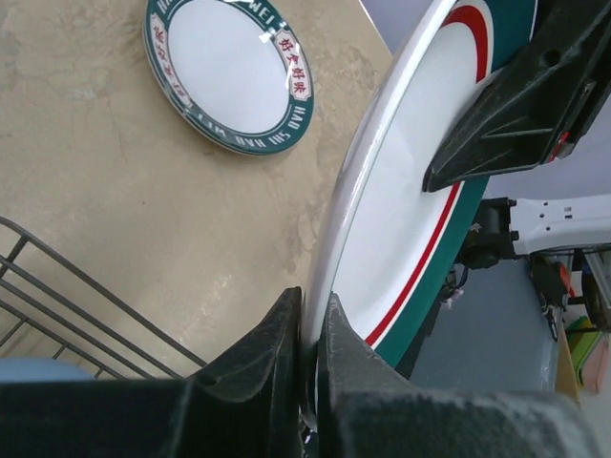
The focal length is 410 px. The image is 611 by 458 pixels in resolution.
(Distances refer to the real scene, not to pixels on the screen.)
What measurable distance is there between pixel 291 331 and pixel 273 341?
0.035 ft

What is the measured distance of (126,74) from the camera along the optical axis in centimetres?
37.9

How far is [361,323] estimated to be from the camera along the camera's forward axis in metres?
0.201

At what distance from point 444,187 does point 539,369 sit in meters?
0.849

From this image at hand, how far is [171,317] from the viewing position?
36.3 cm

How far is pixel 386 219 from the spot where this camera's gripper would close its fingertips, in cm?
6.2

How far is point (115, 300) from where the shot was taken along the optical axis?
336 mm

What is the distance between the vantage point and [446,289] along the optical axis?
654mm

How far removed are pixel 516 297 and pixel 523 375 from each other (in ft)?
0.519

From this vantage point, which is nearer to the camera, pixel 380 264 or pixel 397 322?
pixel 380 264

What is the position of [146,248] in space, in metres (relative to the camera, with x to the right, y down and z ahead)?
(-0.135, 0.017, 0.361)

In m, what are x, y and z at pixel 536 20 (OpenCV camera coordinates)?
(0.110, -0.100, 0.188)

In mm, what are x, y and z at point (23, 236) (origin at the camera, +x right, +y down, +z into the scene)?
(-199, 5, 302)

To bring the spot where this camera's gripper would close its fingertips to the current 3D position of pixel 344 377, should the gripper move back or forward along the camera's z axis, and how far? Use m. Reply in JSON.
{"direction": "back", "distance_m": 0.074}

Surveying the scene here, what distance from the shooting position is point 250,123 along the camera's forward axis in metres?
0.448

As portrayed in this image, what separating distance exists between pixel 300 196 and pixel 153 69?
20.5cm

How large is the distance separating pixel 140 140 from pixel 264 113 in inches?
5.66

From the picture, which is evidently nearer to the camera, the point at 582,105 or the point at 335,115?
the point at 582,105

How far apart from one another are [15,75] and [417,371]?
0.549m

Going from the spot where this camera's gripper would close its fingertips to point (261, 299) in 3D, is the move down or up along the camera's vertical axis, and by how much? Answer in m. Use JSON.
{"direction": "down", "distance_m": 0.047}

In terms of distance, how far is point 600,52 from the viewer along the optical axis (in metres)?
0.189

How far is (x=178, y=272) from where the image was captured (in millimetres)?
376

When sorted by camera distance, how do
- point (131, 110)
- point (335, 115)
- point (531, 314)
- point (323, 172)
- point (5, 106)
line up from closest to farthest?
point (5, 106) < point (131, 110) < point (323, 172) < point (335, 115) < point (531, 314)

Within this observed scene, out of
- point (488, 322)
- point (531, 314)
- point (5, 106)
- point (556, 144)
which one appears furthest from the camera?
point (531, 314)

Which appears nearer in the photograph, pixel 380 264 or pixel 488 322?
pixel 380 264

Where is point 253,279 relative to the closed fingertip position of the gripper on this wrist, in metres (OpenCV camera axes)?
(-0.055, 0.026, 0.279)

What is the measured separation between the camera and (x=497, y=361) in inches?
28.94
